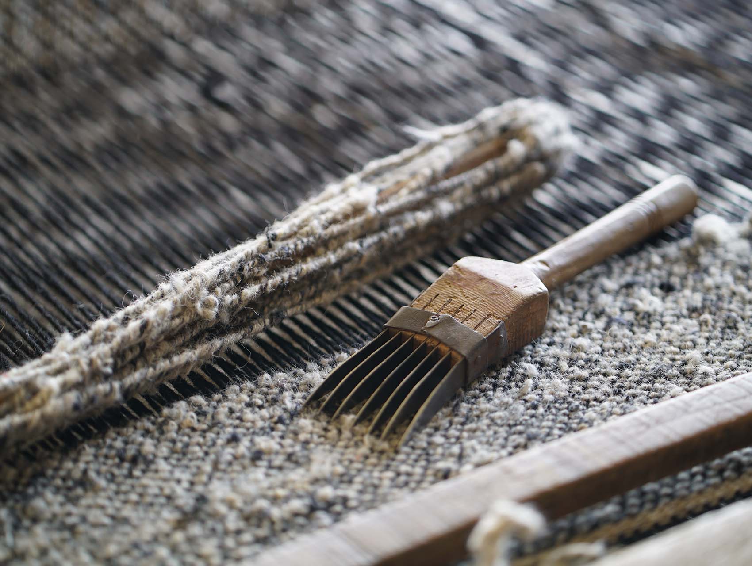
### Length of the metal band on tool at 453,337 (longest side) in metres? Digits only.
0.052

